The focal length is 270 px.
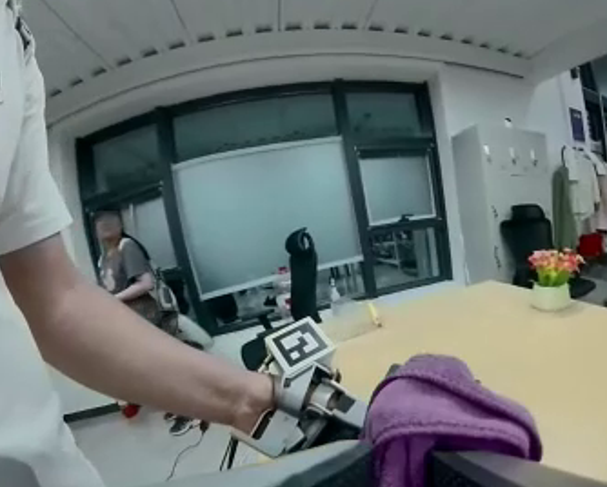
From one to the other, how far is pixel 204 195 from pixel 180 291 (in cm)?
86.9

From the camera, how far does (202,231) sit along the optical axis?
103.79 inches

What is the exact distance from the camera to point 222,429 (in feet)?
5.40

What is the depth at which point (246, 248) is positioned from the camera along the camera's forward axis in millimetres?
2649

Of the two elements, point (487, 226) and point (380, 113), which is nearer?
point (487, 226)

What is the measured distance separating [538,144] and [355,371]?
2745 millimetres

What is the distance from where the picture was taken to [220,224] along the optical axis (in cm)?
264.3

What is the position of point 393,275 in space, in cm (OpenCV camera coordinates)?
(90.3, 30.7, 273.1)

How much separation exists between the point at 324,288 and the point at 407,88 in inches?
88.12

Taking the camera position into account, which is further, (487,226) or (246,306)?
(246,306)

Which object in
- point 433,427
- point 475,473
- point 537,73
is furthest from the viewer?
point 537,73

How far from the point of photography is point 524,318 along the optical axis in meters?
0.60

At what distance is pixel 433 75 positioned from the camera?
2.51m

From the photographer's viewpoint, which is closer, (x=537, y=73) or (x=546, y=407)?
(x=546, y=407)

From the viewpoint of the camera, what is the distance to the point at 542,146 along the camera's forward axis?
6.496 feet

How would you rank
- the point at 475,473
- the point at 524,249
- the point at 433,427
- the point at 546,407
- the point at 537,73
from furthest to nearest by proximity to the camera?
1. the point at 537,73
2. the point at 524,249
3. the point at 546,407
4. the point at 433,427
5. the point at 475,473

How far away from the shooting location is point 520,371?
38.4cm

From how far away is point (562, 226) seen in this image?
212.4cm

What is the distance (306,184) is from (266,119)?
0.73m

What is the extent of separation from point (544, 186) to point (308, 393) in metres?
2.85

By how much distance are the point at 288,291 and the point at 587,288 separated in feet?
7.93

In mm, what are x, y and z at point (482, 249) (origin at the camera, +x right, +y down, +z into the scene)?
(1502, -8, 2056)

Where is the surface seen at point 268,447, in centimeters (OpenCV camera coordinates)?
(-5.0, 20.2, 24.4)
